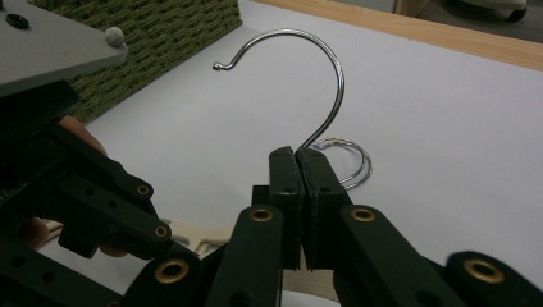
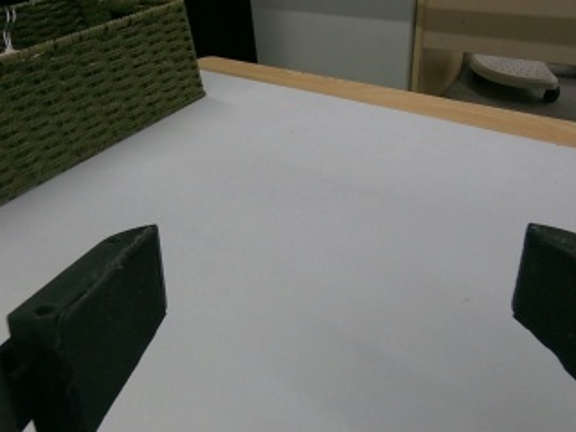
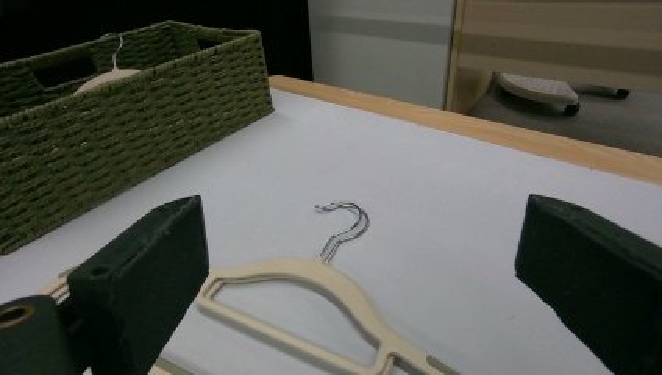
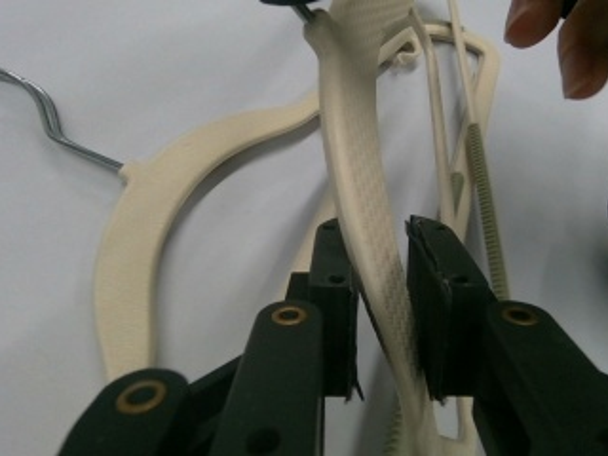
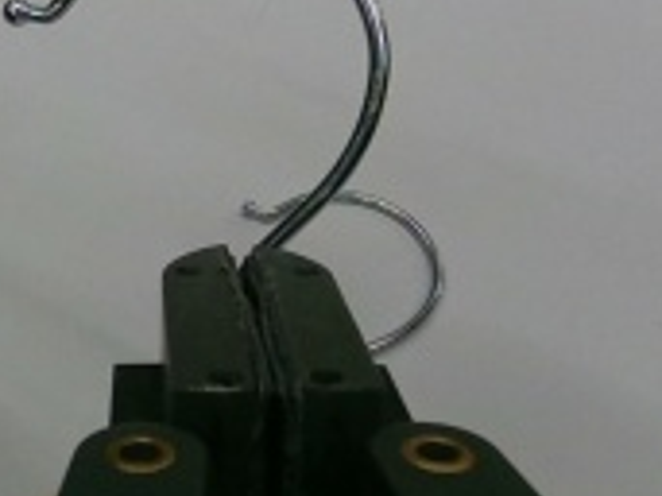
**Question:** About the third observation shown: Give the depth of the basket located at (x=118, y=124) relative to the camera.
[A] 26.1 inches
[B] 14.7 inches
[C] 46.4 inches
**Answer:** [B] 14.7 inches

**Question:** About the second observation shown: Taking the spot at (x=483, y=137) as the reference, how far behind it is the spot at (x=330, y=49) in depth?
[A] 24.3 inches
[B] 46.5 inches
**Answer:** [B] 46.5 inches

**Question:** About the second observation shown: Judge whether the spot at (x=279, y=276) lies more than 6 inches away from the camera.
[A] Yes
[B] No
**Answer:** [A] Yes

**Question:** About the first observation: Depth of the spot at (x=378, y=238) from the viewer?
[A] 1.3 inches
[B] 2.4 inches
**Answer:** [B] 2.4 inches

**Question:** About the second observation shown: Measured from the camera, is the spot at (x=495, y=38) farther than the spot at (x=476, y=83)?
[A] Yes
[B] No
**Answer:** [B] No

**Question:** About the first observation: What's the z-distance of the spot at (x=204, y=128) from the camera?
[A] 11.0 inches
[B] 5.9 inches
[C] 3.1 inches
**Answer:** [A] 11.0 inches

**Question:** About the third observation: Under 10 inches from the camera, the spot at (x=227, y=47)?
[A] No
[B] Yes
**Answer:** [A] No

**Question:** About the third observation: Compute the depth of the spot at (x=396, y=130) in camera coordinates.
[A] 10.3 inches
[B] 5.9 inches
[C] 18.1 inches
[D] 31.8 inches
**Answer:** [C] 18.1 inches

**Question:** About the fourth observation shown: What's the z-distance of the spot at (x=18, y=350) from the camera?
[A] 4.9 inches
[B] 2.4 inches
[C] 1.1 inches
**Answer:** [A] 4.9 inches

